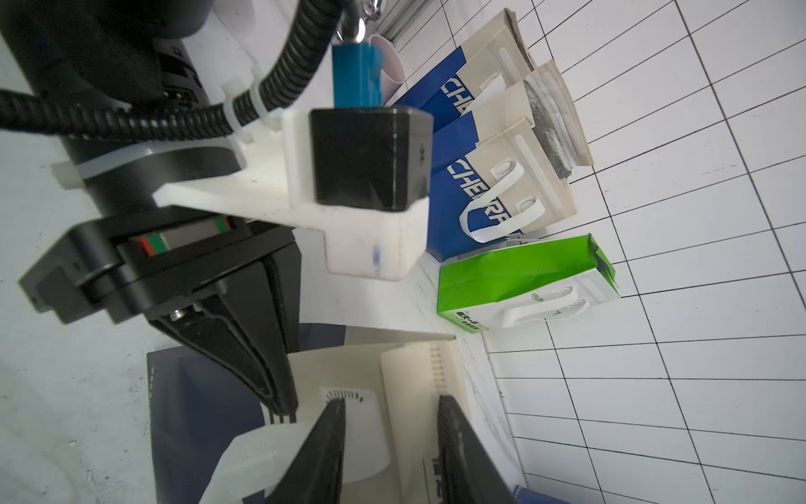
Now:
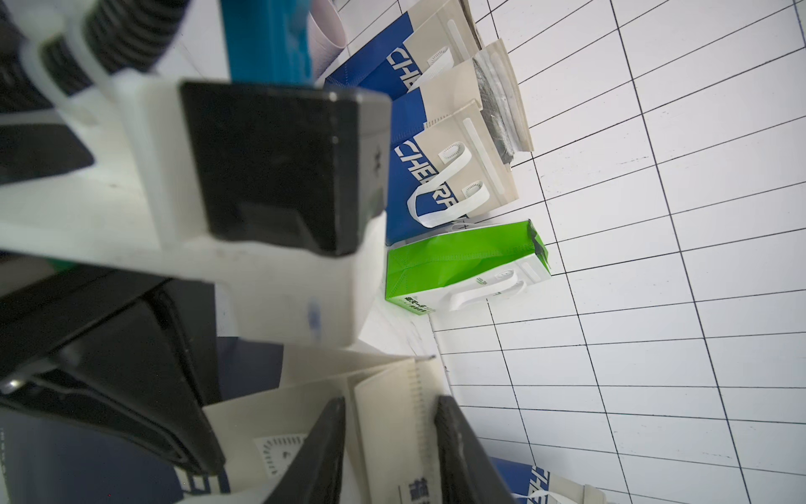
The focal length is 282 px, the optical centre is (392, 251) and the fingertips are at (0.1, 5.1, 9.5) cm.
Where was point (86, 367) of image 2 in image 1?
[228, 298]
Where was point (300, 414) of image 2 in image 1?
[355, 373]
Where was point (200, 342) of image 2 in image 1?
[289, 304]
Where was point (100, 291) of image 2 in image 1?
[241, 248]
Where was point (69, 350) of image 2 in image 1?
[221, 282]
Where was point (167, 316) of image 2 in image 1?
[272, 276]
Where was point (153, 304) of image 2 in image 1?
[265, 266]
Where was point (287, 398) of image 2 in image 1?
[347, 357]
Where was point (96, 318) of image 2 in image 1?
[238, 265]
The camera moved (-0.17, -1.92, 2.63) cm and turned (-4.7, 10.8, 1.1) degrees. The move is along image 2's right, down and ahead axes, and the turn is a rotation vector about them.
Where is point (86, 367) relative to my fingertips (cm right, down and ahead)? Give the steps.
In image 1: (228, 298)
Lens distortion: small
Corrected for the turn = (228, 298) rotated by (4.7, -10.8, -1.1) degrees = (151, 284)
Disparity in y = 284 − 367 = -83 px
Pixels from centre = 284 − 251 = 33 px
Depth = (focal length × move down − pixels from centre × move ahead) / disparity = (282 × (-1.92) − 33 × 2.63) / (-83) = (-541.44 − 86.79) / (-83) = -628.23 / (-83) = 7.6 cm
Right of the camera ≈ -8.2 cm
Down from the camera ≈ 2.9 cm
From the fingertips = (right, down, depth) − fingertips = (-8.2, 2.9, 7.6) − (0.1, 5.1, 9.5) = (-8.3, -2.2, -1.9) cm
Is that point where the fingertips would close? no
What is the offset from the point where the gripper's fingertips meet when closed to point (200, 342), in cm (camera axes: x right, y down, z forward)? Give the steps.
In image 1: (289, 304)
Lens distortion: small
Corrected for the turn = (289, 304) rotated by (4.7, -10.8, -1.1) degrees = (226, 287)
Disparity in y = 287 − 342 = -55 px
Pixels from centre = 287 − 251 = 36 px
Depth = (focal length × move down − pixels from centre × move ahead) / disparity = (282 × (-1.92) − 36 × 2.63) / (-55) = (-541.44 − 94.68) / (-55) = -636.12 / (-55) = 11.6 cm
Right of the camera ≈ -7.9 cm
Down from the camera ≈ 3.5 cm
From the fingertips = (right, down, depth) − fingertips = (-7.9, 3.5, 11.6) − (0.1, 5.1, 9.5) = (-8.0, -1.6, 2.1) cm
Is that point where the fingertips would close? no
